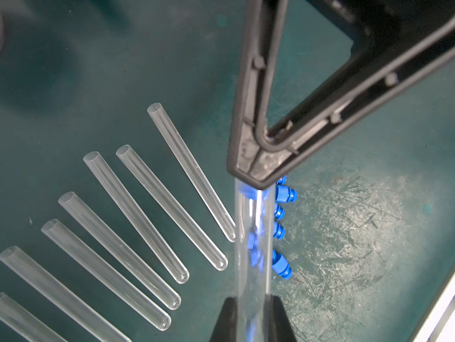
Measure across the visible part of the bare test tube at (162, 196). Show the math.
True size ≈ 15.5 cm
Edges: (120, 147), (225, 268)
Size in the image = √((225 − 120)² + (268 − 147)²) = 160 px
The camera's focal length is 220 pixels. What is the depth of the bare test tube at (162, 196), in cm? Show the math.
Depth = focal length × true size ÷ size in the image = 220 × 15.5 ÷ 160 = 21.3 cm
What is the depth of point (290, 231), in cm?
22.0
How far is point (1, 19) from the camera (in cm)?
22.1
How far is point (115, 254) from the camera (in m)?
0.215
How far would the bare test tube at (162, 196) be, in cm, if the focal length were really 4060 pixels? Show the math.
Depth = focal length × true size ÷ size in the image = 4060 × 15.5 ÷ 160 = 393.3 cm
